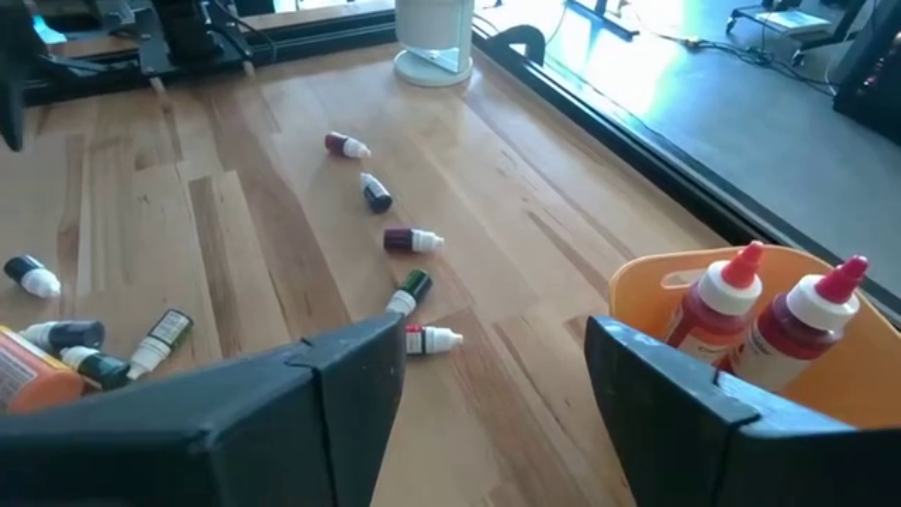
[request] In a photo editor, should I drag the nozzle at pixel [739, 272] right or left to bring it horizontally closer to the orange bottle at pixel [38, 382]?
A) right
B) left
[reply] B
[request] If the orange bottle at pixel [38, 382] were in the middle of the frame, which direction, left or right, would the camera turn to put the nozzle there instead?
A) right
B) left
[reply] A
